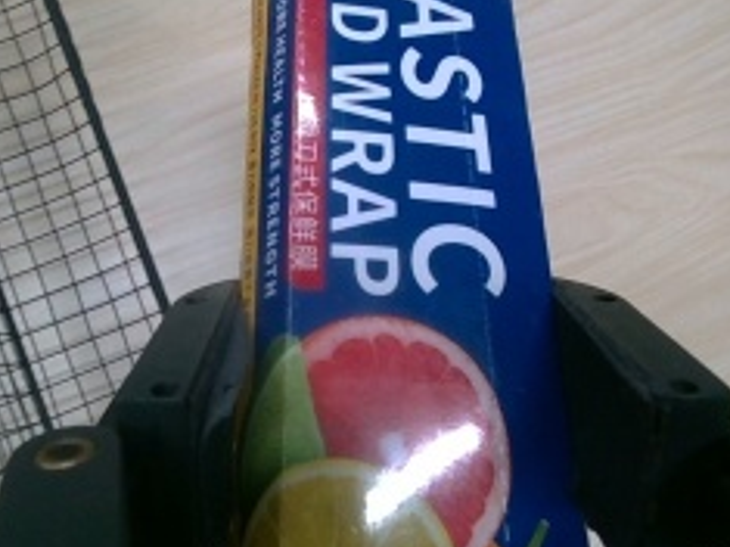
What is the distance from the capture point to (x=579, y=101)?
0.390m

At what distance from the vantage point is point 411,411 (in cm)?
8.4

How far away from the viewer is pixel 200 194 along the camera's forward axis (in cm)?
34.0

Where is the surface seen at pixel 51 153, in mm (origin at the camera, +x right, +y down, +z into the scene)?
(-158, -60, 330)

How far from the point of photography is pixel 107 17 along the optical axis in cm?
34.2

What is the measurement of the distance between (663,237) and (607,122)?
72 mm

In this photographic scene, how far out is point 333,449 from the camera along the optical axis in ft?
0.261

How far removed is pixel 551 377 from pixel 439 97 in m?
0.047

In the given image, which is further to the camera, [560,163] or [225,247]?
[560,163]

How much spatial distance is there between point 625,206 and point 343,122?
323mm

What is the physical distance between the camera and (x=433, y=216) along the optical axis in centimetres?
9.7

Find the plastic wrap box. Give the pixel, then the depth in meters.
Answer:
(399, 303), 0.090 meters

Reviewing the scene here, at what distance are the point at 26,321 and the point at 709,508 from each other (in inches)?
12.43

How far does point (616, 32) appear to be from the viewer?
0.400 m

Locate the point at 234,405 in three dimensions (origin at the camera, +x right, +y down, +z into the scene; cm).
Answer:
(-1.6, 1.6, 8.2)

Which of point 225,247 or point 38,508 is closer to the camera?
point 38,508

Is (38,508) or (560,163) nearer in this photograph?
(38,508)

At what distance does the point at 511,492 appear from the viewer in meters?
0.083
